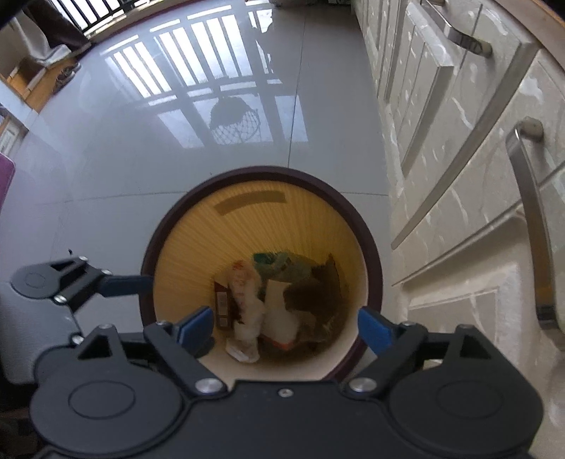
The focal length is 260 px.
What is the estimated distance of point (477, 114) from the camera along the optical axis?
13.1 centimetres

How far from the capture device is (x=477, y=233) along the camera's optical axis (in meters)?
0.149

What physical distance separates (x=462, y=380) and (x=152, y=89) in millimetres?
1118

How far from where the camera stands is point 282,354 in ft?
1.257

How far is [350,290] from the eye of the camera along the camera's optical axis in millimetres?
297

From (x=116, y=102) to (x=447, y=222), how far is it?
120.2cm

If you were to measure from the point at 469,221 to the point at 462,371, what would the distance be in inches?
5.76

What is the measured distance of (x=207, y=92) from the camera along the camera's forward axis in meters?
0.706

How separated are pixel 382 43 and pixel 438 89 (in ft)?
1.034

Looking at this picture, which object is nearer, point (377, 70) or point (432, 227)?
point (432, 227)

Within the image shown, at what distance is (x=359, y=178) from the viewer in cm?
54.1

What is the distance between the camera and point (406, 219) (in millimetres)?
335

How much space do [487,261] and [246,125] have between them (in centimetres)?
64.0

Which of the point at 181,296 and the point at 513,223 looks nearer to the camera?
the point at 513,223

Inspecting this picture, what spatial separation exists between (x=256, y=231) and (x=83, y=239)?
0.614m

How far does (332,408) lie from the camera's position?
49mm

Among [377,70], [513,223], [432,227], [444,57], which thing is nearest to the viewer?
[513,223]

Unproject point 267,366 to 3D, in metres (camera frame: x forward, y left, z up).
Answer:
(0.341, 0.030, -0.169)

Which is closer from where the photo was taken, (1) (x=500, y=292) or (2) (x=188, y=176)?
(1) (x=500, y=292)

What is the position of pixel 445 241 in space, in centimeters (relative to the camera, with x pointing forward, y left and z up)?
(20.5, -13.9, 0.3)

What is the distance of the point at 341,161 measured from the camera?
1.834ft

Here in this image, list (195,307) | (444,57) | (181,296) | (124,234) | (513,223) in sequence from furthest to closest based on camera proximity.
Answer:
(124,234) > (195,307) > (181,296) > (444,57) > (513,223)

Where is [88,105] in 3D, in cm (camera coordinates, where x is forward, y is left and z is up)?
(87.1, 98.6, 68.7)
